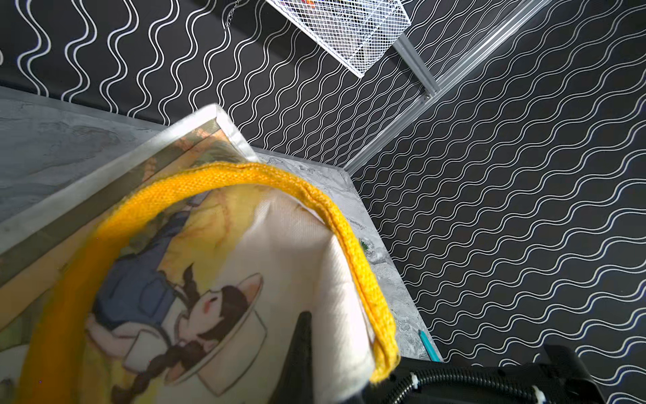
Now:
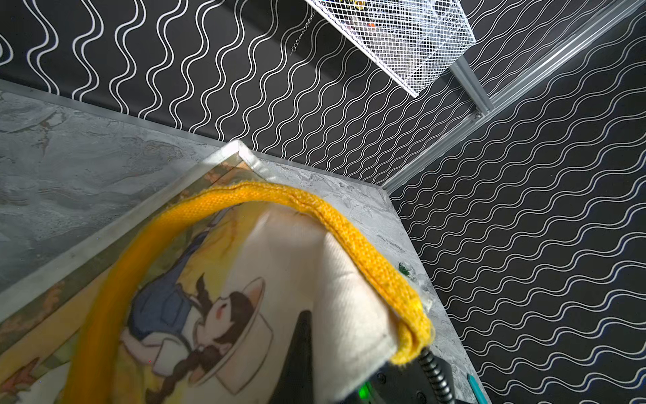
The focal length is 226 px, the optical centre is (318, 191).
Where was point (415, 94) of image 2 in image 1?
[360, 74]
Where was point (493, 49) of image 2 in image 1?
[436, 33]
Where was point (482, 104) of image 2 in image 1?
[429, 86]
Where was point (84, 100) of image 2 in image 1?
out of view
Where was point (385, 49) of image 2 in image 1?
[324, 27]
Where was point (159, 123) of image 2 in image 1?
[89, 106]
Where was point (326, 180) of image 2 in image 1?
[286, 163]
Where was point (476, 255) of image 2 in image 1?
[427, 226]
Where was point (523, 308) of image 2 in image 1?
[464, 268]
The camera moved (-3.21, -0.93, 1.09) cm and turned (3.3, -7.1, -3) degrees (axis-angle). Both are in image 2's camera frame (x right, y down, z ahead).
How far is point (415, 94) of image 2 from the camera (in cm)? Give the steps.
In image 1: (360, 74)
Lens distortion: small, but non-square pixels can throw off triangulation
Estimated depth ≈ 38.1 cm
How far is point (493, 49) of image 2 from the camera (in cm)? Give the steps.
In image 1: (436, 33)
Lens distortion: small, but non-square pixels can throw off triangulation
Estimated depth ≈ 55.2 cm
